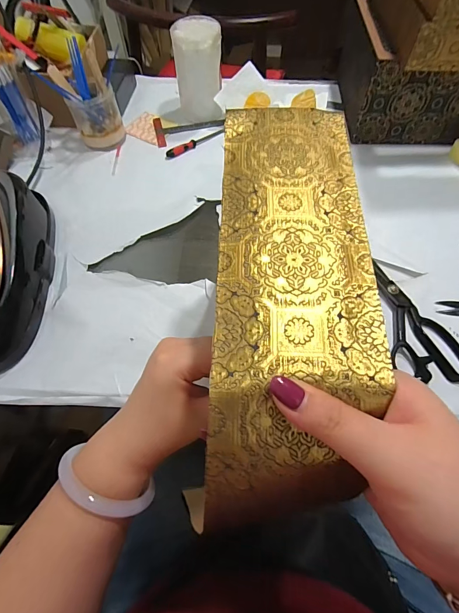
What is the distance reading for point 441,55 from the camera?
0.472 metres

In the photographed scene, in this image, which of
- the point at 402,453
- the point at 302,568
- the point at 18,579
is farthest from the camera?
the point at 302,568

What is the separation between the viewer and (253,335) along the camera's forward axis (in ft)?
0.625

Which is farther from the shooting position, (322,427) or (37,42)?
(37,42)

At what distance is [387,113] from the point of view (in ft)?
1.914

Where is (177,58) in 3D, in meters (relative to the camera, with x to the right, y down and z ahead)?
(-0.089, -0.423, 0.587)

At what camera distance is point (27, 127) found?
60.9 cm

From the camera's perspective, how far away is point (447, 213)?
0.558 meters

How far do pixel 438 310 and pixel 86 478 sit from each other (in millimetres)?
459

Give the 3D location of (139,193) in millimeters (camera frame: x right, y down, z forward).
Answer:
(-150, -188, 577)

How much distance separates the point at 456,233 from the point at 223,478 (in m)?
0.542

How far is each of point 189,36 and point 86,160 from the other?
26.7 cm

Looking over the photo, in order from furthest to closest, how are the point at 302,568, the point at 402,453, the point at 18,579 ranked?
1. the point at 302,568
2. the point at 18,579
3. the point at 402,453

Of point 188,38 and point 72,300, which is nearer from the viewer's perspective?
point 72,300

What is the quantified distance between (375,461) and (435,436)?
0.032 m

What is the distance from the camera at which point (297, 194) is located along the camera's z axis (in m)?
0.238

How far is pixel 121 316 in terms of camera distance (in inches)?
18.28

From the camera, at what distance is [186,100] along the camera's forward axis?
63.7 cm

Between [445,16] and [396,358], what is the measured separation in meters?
0.432

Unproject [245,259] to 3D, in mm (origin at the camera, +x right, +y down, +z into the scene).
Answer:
(10, -29, 214)

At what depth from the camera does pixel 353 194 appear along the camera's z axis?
238 mm

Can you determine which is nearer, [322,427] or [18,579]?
[322,427]

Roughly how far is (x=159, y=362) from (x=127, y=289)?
9.54 inches
